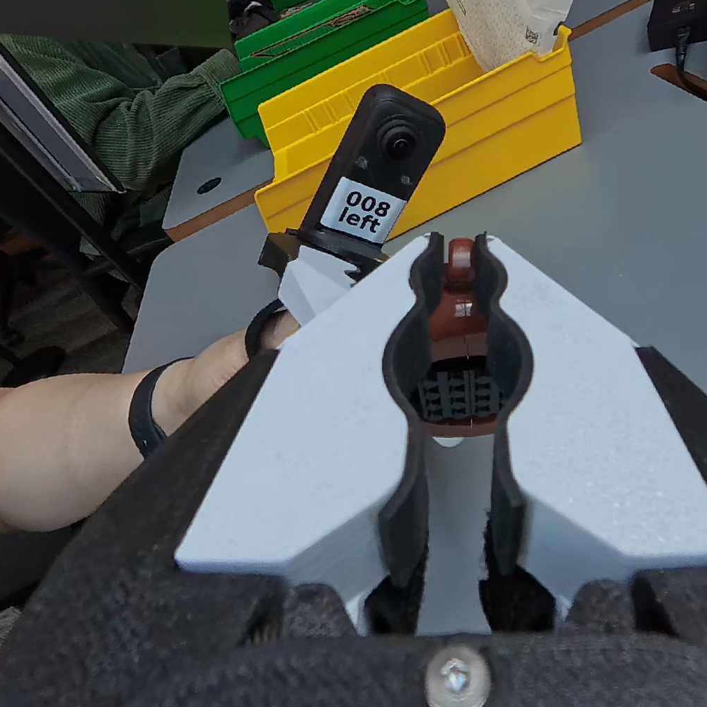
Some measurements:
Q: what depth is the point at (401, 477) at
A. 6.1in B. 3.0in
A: B
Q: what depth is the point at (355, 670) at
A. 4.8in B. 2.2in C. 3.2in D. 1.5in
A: B
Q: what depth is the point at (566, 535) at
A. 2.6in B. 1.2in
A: A
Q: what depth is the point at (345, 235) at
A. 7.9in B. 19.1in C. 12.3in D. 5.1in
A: C
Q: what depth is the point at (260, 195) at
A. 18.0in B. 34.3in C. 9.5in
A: A
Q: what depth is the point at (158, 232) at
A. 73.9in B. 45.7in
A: B
